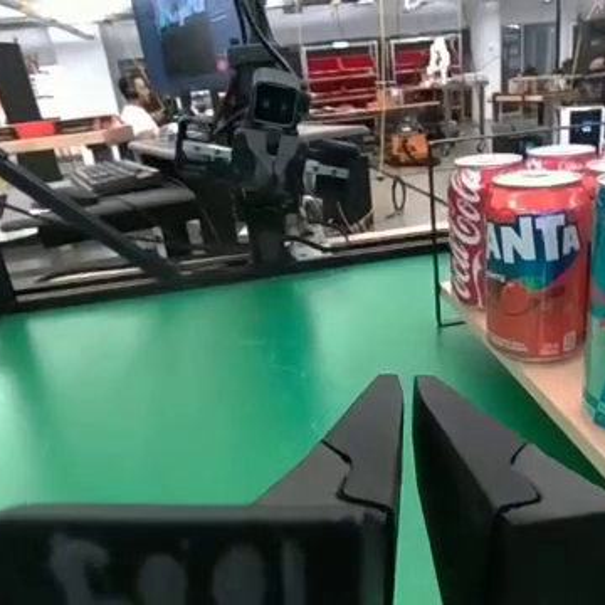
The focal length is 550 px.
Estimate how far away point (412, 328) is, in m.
0.550
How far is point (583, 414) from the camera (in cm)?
30.9
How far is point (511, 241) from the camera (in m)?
0.348
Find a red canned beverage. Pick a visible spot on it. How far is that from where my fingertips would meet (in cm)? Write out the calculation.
Where the fingertips would meet: pixel (407, 397), depth ≈ 10.9 cm
Red canned beverage: pixel (538, 209), depth ≈ 33.6 cm
Forward = object depth - fingertip depth = 33.6 - 10.9 = 22.7 cm
Right of the fingertips ≈ 10.3 cm
Down from the fingertips ≈ -7.7 cm
Distance = sqrt(forward^2 + right^2 + down^2) = sqrt(22.7^2 + 10.3^2 + (-7.7)^2) = 26.1 cm
